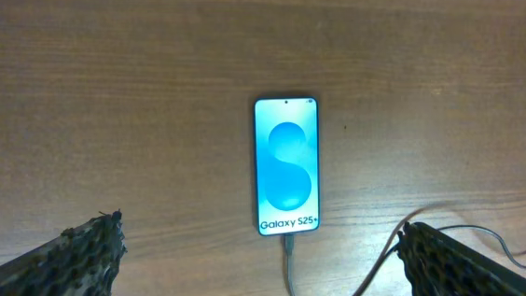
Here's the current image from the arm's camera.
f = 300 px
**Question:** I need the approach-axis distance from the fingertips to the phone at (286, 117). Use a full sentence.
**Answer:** Counting only the direction the gripper points, the phone is ahead of the jaw tips by 242 mm.

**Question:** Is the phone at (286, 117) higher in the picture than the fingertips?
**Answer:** Yes.

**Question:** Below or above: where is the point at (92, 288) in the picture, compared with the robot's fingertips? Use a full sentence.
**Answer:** In the picture, the point at (92, 288) is below the robot's fingertips.

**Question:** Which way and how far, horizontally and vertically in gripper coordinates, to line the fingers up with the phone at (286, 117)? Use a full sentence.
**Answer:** The sideways and vertical offset from the gripper's axis to the phone at (286, 117) is 22 mm to the right and 67 mm down.

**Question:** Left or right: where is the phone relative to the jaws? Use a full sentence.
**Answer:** In the photo, the phone is found to the right of the gripper.

